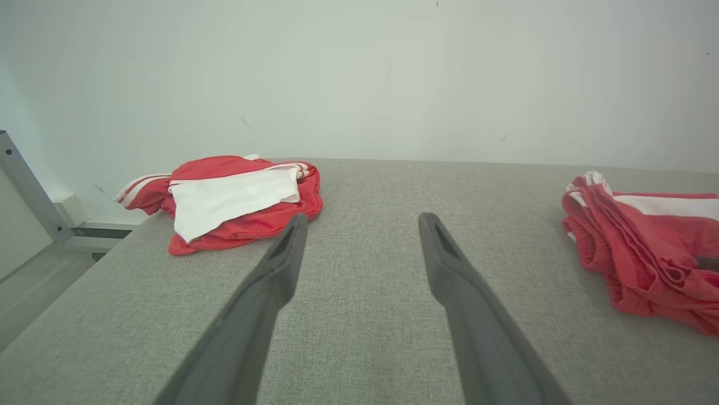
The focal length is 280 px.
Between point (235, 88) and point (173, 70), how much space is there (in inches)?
5.41

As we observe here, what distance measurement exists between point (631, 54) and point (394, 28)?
18.48 inches

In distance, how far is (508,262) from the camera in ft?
0.809

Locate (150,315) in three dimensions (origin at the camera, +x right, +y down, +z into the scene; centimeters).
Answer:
(-17.2, 8.3, 21.7)

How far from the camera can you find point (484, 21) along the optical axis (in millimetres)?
493

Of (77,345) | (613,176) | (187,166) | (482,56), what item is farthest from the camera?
(482,56)

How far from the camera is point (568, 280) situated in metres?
0.231

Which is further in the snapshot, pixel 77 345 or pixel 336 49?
pixel 336 49

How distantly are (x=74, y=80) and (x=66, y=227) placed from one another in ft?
1.335

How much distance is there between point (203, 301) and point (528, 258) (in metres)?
0.291

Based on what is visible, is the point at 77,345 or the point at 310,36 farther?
the point at 310,36

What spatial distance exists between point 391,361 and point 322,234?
14.0 cm

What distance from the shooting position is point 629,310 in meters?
0.198

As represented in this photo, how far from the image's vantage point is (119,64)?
0.565m

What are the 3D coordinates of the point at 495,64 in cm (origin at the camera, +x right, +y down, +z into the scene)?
(26.6, -29.6, 52.8)

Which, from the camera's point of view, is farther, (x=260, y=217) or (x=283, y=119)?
(x=283, y=119)

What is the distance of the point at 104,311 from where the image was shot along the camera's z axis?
0.223 m

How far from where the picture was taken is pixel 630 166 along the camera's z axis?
61.1 centimetres

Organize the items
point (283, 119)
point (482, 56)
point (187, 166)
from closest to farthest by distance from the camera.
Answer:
point (187, 166)
point (482, 56)
point (283, 119)

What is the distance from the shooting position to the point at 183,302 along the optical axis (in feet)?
0.739

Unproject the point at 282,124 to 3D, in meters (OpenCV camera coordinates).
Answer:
(-0.175, -0.203, 0.610)

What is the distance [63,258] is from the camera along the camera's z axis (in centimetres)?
71.2

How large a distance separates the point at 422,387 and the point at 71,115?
3.106 feet
